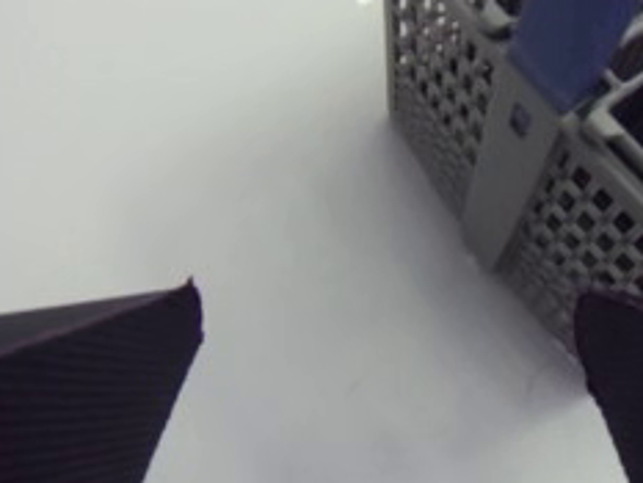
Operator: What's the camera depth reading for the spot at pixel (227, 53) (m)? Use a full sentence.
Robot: Along the camera's viewing axis, the spot at pixel (227, 53) is 0.273m out.
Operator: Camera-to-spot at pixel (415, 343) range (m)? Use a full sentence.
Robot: The camera sees the spot at pixel (415, 343) at a depth of 0.223m.
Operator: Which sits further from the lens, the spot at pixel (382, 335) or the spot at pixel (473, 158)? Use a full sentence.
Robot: From the camera's viewpoint, the farther of the spot at pixel (473, 158) and the spot at pixel (382, 335) is the spot at pixel (382, 335).
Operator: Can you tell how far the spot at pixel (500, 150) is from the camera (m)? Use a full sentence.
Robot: The range from the camera to the spot at pixel (500, 150) is 0.149m.
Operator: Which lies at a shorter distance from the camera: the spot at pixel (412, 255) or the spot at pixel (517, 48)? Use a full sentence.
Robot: Comparing how far the spot at pixel (412, 255) and the spot at pixel (517, 48) are from the camera, the nearer is the spot at pixel (517, 48).
